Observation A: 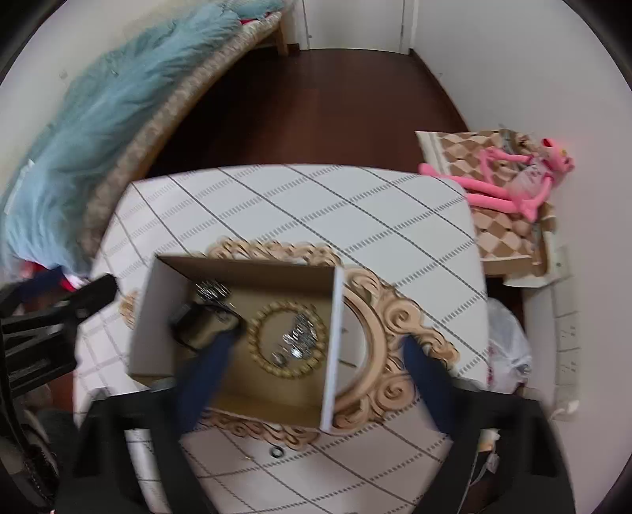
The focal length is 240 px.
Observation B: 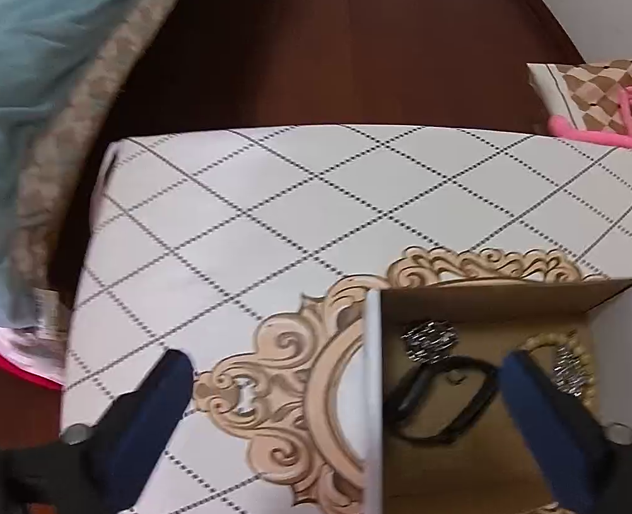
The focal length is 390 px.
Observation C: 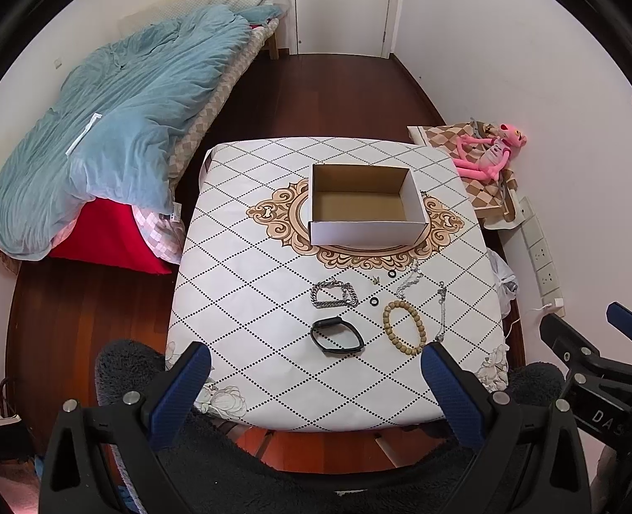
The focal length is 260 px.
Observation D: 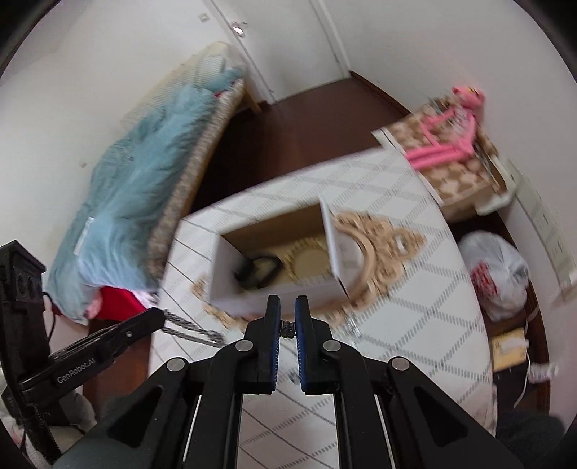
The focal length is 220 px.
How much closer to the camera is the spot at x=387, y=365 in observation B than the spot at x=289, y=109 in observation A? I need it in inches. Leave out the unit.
32.9
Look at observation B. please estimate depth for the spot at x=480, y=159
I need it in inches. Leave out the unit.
11.9
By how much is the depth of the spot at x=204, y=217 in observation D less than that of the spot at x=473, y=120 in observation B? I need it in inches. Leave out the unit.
14.9
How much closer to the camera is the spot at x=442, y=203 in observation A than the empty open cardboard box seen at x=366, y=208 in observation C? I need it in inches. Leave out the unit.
7.1
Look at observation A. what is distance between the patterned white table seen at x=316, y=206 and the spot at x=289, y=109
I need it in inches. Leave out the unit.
43.5
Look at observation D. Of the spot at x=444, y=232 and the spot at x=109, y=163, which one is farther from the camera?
spot at x=109, y=163
